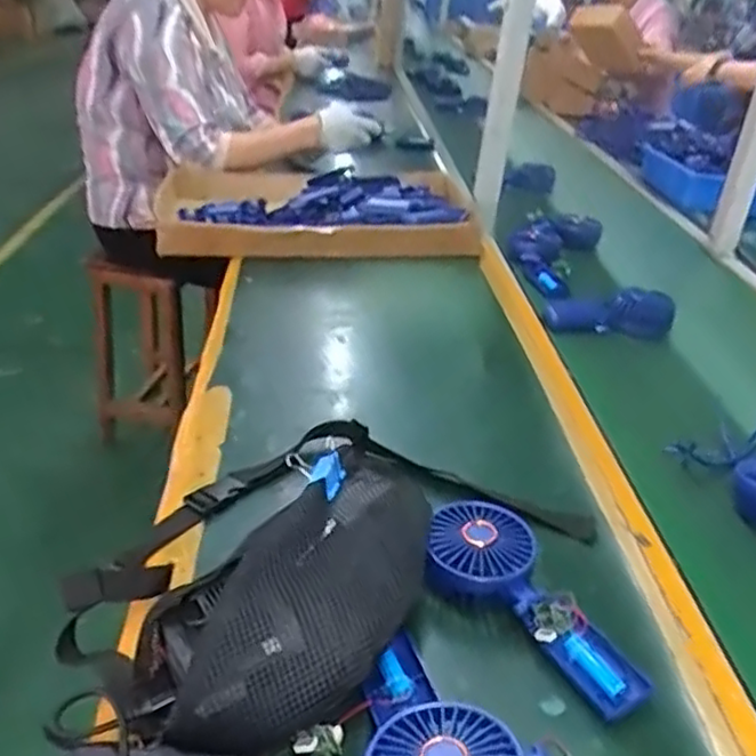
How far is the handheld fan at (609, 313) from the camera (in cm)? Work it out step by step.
Edge pixels: (544, 306), (675, 317)
Actual size: about 18.1 cm
Size in the image = sqrt((675 - 544)^2 + (317 - 306)^2) = 131 px
Focal length: about 760 px
Depth = focal length * actual size / size in the image = 760 * 18.1 / 131 = 105.0 cm
